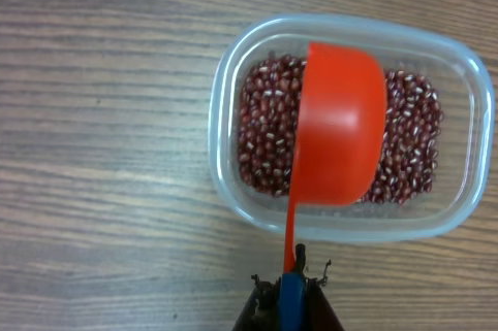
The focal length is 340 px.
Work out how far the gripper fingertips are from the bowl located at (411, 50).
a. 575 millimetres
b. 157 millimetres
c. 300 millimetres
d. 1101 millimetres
b. 157 millimetres
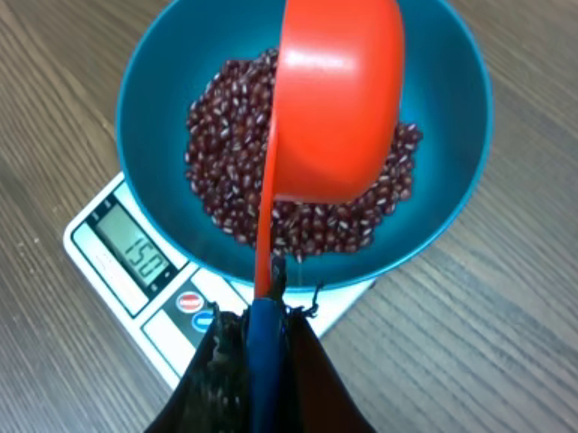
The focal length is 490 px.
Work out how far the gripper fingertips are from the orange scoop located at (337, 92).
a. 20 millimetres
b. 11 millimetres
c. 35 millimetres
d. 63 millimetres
d. 63 millimetres
